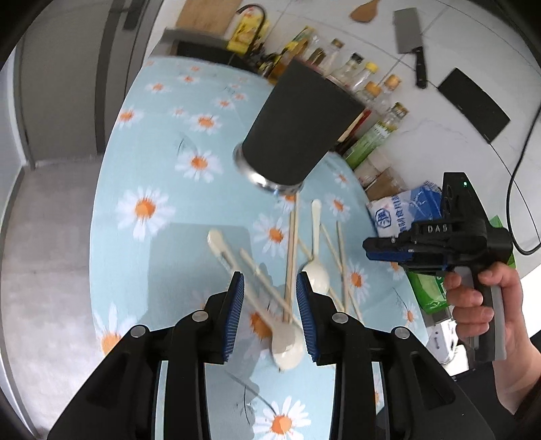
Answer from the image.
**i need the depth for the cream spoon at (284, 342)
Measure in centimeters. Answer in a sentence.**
The depth is 17.3 cm.

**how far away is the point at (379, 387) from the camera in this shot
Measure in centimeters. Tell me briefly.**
Depth: 18.4 cm.

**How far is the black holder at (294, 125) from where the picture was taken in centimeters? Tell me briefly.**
21.4 cm from the camera.

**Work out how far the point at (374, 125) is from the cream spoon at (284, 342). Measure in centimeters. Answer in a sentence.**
They're about 46.6 cm apart.

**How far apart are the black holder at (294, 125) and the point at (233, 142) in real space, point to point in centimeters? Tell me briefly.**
Roughly 12.8 cm.

